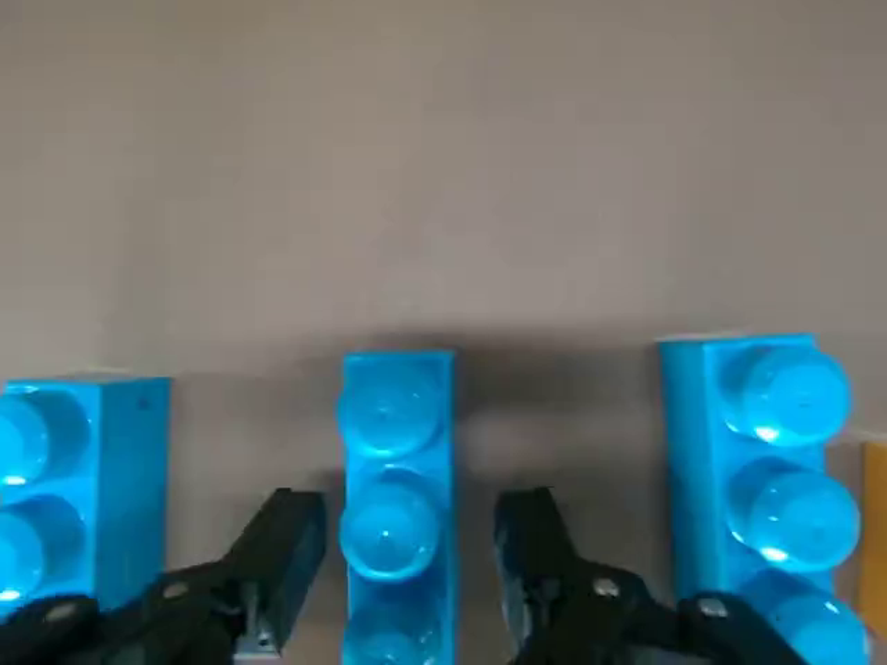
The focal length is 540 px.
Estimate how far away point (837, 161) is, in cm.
18.5
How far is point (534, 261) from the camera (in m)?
0.190
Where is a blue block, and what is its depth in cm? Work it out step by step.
Pixel: (395, 408)
Opposite edges: (345, 509), (453, 507)
Size in pixels = √((453 - 345)² + (509 - 507)²) = 108 px
Real size ≈ 3.0 cm
Distance from the camera = focal length × real size / size in pixels = 540 × 3.0 / 108 = 15.0 cm
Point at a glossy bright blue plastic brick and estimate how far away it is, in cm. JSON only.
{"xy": [765, 525], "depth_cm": 13.6}
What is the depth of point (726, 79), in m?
0.186
